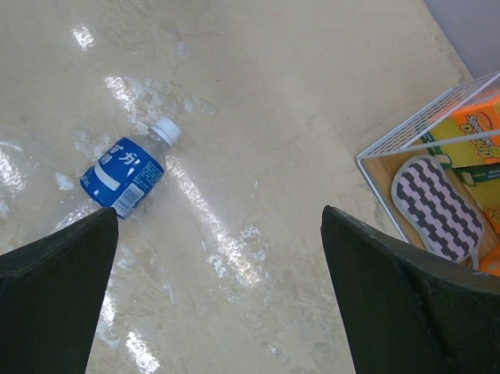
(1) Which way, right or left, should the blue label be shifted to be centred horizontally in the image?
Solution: Right.
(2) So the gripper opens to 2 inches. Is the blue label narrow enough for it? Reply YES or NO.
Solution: NO.
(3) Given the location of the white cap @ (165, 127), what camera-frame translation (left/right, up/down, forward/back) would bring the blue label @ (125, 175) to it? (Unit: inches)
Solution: 1.4 inches right, 2.0 inches up, 1.1 inches forward.
